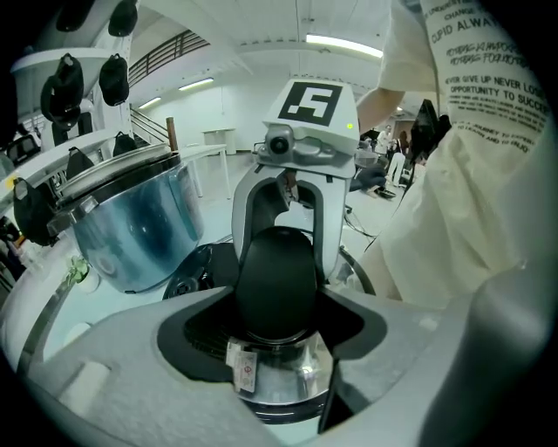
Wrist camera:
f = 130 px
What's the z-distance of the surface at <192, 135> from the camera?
approximately 11.2 feet
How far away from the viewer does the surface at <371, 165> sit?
approximately 7.1 feet
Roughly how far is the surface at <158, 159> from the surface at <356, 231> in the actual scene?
approximately 5.5 feet
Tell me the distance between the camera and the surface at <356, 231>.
approximately 4.6 feet
